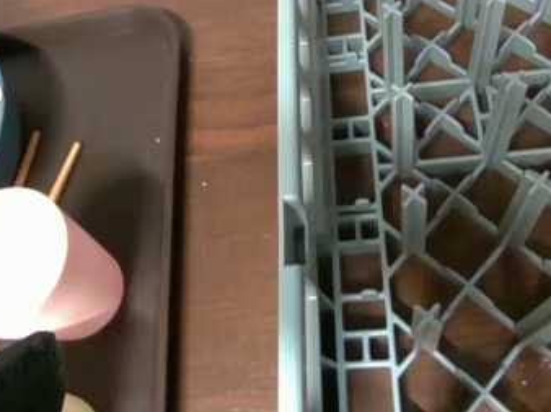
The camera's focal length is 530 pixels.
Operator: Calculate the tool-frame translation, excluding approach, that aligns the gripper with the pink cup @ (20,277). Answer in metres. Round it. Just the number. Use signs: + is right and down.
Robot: [-0.14, 0.08]
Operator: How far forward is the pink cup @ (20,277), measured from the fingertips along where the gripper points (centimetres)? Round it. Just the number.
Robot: 14
